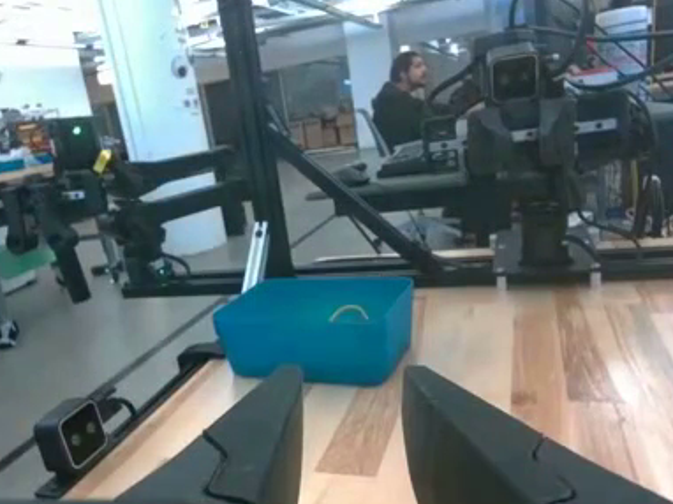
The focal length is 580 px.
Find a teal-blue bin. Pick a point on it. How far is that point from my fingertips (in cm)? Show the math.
Where the fingertips would meet: pixel (357, 384), depth ≈ 10.9 cm
Teal-blue bin: pixel (323, 325), depth ≈ 51.9 cm
Ahead = object depth − fingertip depth = 51.9 − 10.9 = 41.0 cm
Right of the fingertips ≈ 0.9 cm
Down from the fingertips ≈ 1.6 cm
Distance = √(ahead² + right² + down²) = √(41.0² + 0.9² + 1.6²) = 41.0 cm
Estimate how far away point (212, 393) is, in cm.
56.3
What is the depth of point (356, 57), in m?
4.244
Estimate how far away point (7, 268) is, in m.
3.698
